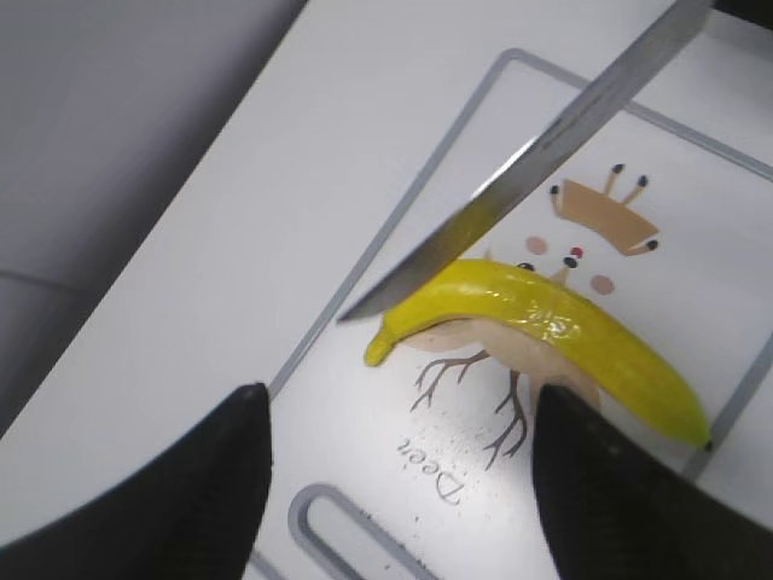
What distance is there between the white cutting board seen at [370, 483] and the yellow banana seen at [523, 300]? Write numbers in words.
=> Fourteen centimetres.
